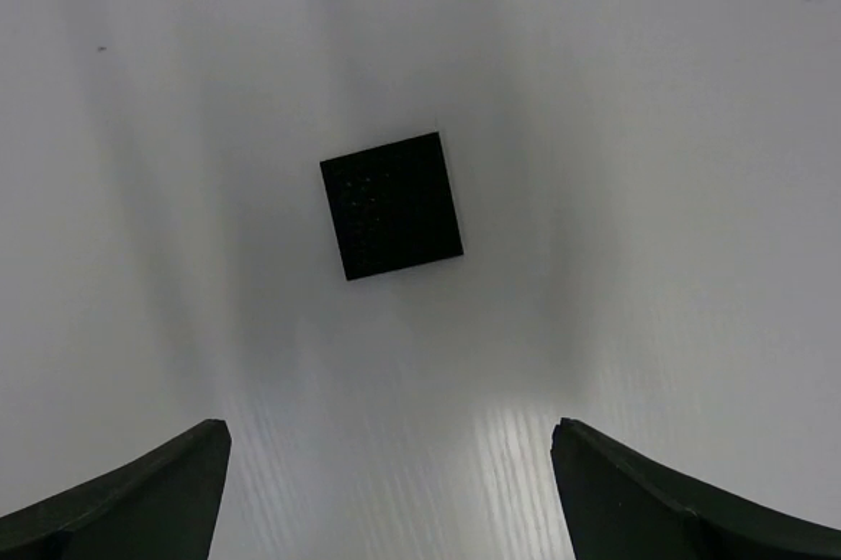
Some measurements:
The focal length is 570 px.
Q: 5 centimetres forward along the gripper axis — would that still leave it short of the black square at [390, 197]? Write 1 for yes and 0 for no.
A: 1
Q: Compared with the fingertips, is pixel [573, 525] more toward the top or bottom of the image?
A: bottom
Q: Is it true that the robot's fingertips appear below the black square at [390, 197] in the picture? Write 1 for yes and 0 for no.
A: 1
